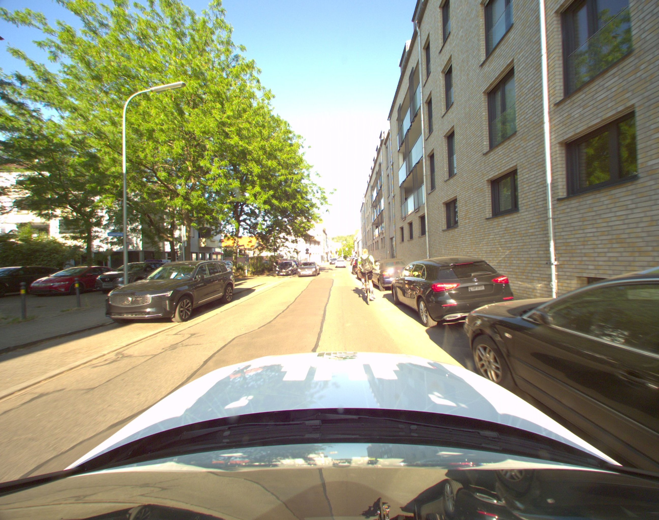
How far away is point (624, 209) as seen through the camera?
4.32 metres

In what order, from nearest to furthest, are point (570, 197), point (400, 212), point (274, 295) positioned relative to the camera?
point (570, 197) < point (274, 295) < point (400, 212)

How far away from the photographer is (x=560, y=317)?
2.05 meters

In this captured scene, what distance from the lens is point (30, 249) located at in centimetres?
2240

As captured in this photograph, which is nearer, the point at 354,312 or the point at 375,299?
the point at 354,312

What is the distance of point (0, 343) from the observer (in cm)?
532

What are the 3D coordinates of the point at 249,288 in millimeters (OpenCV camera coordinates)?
(-5075, 1756, 14825)

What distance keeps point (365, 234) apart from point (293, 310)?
4915 centimetres

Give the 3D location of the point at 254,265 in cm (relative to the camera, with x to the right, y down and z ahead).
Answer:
(-1045, 85, 3245)

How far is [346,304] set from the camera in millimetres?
8237

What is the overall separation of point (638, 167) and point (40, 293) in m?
20.8

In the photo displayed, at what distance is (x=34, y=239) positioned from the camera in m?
23.8

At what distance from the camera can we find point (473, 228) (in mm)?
9000

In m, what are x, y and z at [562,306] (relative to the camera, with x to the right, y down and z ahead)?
(1.91, 0.39, 2.07)

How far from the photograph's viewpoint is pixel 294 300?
31.4ft

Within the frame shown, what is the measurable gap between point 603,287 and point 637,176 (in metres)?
4.25

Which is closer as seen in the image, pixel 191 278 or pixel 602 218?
pixel 602 218

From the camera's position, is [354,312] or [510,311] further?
[354,312]

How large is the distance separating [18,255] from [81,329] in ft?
88.6

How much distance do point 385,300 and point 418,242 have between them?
7.98 m

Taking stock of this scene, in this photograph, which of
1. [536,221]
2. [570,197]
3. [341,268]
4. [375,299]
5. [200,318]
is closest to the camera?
[570,197]

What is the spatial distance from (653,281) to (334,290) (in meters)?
10.7

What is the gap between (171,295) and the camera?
22.3ft
